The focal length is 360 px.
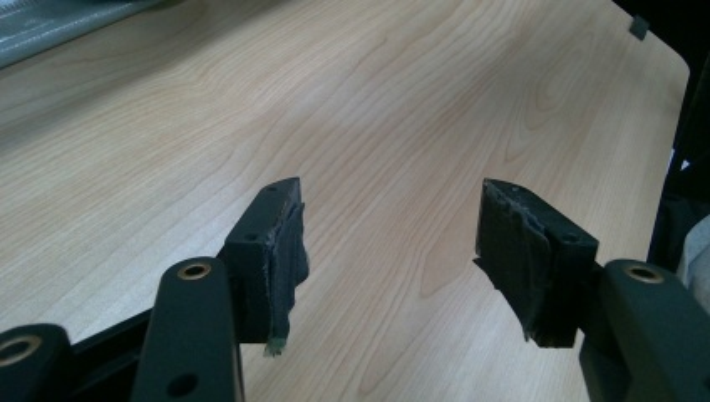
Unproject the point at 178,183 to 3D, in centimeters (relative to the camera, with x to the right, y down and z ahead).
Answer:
(-8.9, -0.9, 18.2)

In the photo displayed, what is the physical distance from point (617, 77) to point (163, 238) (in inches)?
17.12

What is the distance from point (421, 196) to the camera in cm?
22.6

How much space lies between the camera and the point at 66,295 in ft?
0.48

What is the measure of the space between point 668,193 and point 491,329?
0.804 ft

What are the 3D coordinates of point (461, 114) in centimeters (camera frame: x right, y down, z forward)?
(7.9, -6.4, 27.0)

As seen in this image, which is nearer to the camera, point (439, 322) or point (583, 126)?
point (439, 322)

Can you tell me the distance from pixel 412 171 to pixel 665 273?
171mm

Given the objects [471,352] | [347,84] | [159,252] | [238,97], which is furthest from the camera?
[347,84]

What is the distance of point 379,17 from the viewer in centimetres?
28.8

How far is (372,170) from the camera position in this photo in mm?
223

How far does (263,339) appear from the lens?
7.7 cm

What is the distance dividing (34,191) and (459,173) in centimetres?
22.9

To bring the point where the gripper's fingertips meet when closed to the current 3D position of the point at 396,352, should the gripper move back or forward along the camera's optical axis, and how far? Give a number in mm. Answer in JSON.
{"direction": "forward", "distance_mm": 67}

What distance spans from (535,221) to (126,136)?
191 mm

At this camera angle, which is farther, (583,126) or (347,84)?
(583,126)

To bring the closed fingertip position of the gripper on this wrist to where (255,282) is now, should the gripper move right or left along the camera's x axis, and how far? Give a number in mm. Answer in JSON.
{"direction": "left", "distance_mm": 30}

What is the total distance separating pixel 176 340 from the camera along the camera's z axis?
5.3cm

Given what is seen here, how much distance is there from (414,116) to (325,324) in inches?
6.00

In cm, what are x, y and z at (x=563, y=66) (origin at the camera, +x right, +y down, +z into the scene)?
(19.9, -12.9, 34.5)

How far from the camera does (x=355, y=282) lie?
0.19 m

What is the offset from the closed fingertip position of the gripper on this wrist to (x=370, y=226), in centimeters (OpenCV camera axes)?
(-0.1, 0.7, 9.2)

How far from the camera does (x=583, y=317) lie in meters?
0.07

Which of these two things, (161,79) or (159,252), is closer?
(159,252)

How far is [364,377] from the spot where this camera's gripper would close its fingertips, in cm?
9.5

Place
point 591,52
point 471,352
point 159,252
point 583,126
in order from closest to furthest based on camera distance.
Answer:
point 159,252 → point 471,352 → point 583,126 → point 591,52

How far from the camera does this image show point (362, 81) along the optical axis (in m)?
0.25
